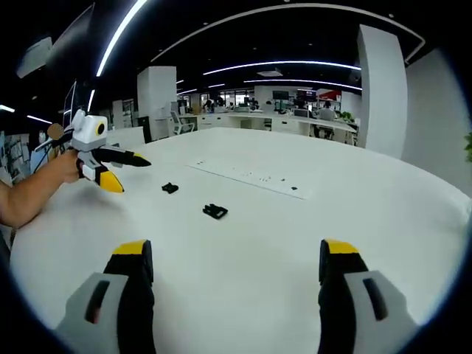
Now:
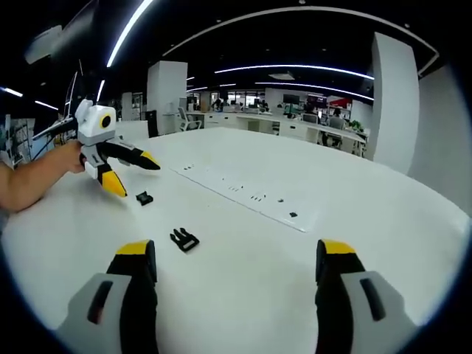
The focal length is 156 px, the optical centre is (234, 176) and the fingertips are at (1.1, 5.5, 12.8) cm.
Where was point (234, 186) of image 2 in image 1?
[243, 173]
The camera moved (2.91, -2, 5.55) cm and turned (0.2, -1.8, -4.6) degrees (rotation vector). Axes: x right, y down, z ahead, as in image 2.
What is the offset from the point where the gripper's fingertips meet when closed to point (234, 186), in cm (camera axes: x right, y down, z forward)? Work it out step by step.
Same point in image 1: (243, 173)
Lens distortion: small
Without the rotation = (243, 173) rotated by (-0.2, 1.8, 4.6) degrees = (248, 174)
Shift in x = 248 − 234 = 14 px
Pixels from centre = 248 − 234 = 14 px
Depth = (focal length × move right − pixels from centre × move ahead) ÷ shift = (156 × 2.91 − 14 × 5.55) ÷ 14 = (453.96 − 77.7) ÷ 14 = 376.26 ÷ 14 = 26.9 cm
Right of the camera = (x − centre x) × depth ÷ focal length = (234 − 234) × 26.9 ÷ 156 = 0.0 cm
Down from the camera = (y − centre y) × depth ÷ focal length = (186 − 176) × 26.9 ÷ 156 = 1.7 cm
From the fingertips = (right, down, depth) − fingertips = (0.0, 1.7, 26.9) − (1.1, 5.5, 12.8) = (-1.1, -3.8, 14.1) cm
Between the fingers? no
